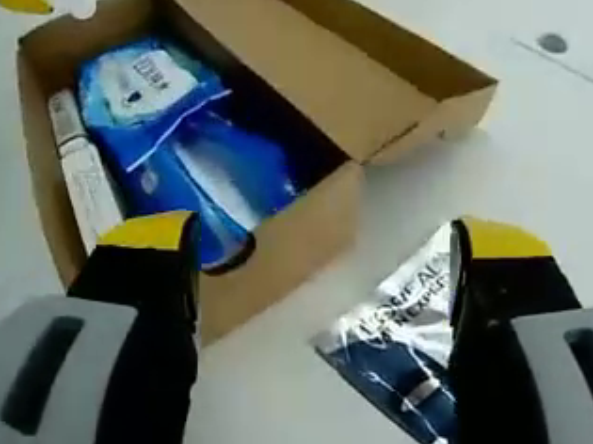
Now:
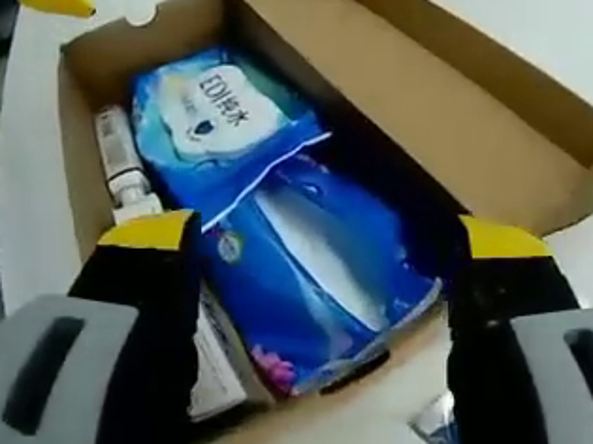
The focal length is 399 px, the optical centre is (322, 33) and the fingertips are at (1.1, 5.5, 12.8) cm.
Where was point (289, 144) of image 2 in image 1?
[197, 100]
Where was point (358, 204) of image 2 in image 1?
[253, 145]
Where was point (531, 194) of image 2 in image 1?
[403, 134]
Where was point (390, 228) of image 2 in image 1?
[276, 160]
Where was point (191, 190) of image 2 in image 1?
[124, 145]
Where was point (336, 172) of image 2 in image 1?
[238, 124]
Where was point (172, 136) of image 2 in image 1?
[110, 107]
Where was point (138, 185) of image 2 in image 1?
[82, 148]
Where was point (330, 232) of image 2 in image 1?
[227, 165]
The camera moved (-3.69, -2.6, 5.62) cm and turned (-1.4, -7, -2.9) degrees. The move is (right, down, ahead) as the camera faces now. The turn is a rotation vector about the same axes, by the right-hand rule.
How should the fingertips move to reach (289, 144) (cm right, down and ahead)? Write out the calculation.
In image 1: (197, 100)
Lens distortion: small
Corrected for the turn = (197, 100) rotated by (1.4, 7, 2.9) degrees = (246, 83)
Disparity in y = 83 - 144 = -61 px
Pixels from centre = 83 - 33 = 50 px
Depth = (focal length * move down - pixels from centre * move ahead) / disparity = (399 * (-2.6) - 50 * 5.62) / (-61) = (-1037.4 - 281) / (-61) = -1318.4 / (-61) = 21.6 cm
Right of the camera ≈ -1.8 cm
Down from the camera ≈ 6.2 cm
From the fingertips = (right, down, depth) - fingertips = (-1.8, 6.2, 21.6) - (1.1, 5.5, 12.8) = (-2.9, 0.7, 8.8) cm
If I closed now, would that point be between the fingertips? no
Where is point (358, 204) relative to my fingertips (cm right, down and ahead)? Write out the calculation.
In image 1: (253, 145)
Lens distortion: too large to triangulate
Depth ≈ 18.7 cm
Right of the camera ≈ 1.8 cm
Down from the camera ≈ 8.6 cm
From the fingertips = (right, down, depth) - fingertips = (1.8, 8.6, 18.7) - (1.1, 5.5, 12.8) = (0.7, 3.1, 5.9) cm
If I closed now, would that point be between the fingertips? no
